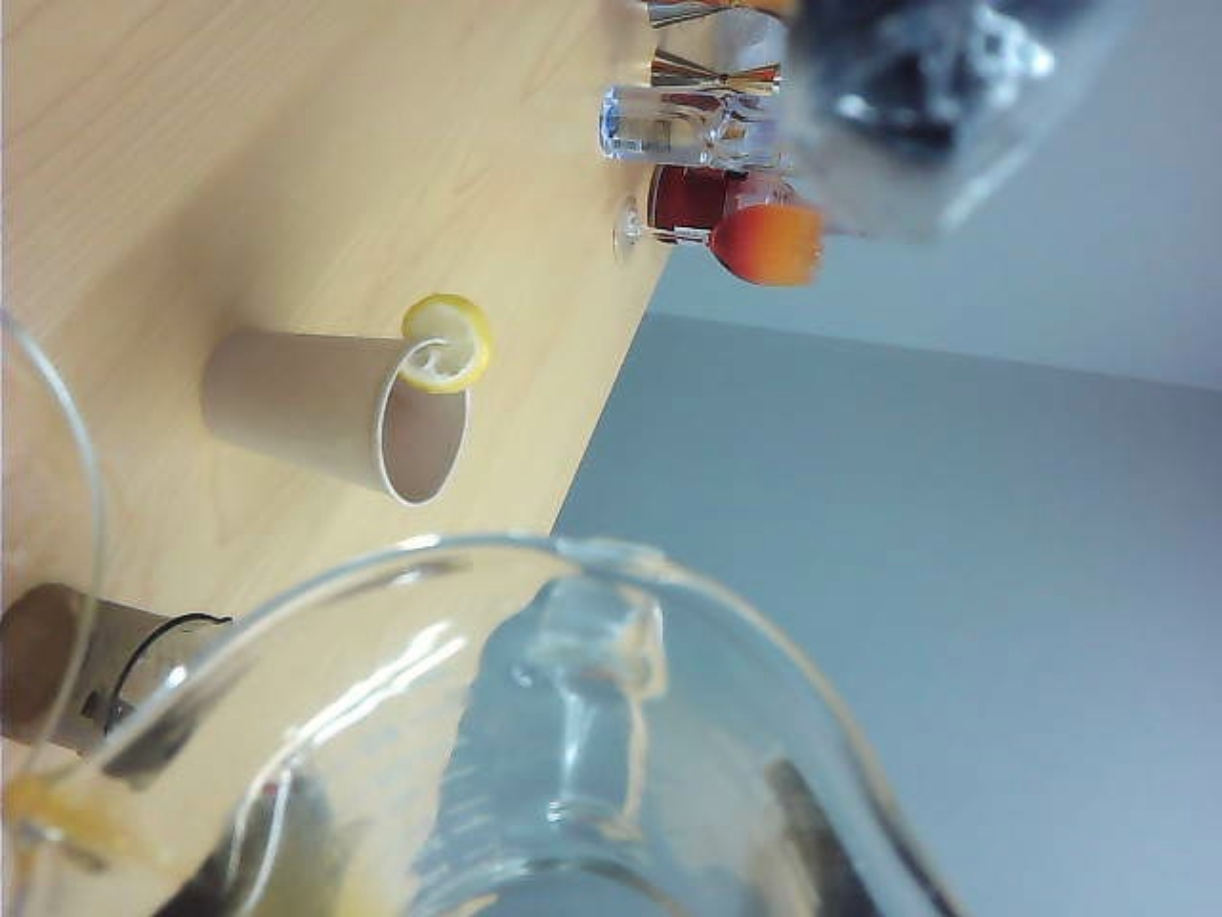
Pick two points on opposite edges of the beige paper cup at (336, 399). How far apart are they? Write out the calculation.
Physical size ~ 5.7 cm
Endpoints: (312, 467), (358, 339)
Apparent size = sqrt((358 - 312)**2 + (467 - 339)**2) = 136 px
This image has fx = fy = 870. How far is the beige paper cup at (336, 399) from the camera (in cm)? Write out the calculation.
Distance from the camera = focal length * physical size / apparent size = 870 * 5.7 / 136 = 36.5 cm
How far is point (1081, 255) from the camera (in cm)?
210.4
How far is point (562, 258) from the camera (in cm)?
74.2
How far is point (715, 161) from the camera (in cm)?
79.0
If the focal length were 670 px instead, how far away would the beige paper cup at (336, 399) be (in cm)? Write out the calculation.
Distance from the camera = focal length * physical size / apparent size = 670 * 5.7 / 136 = 28.1 cm
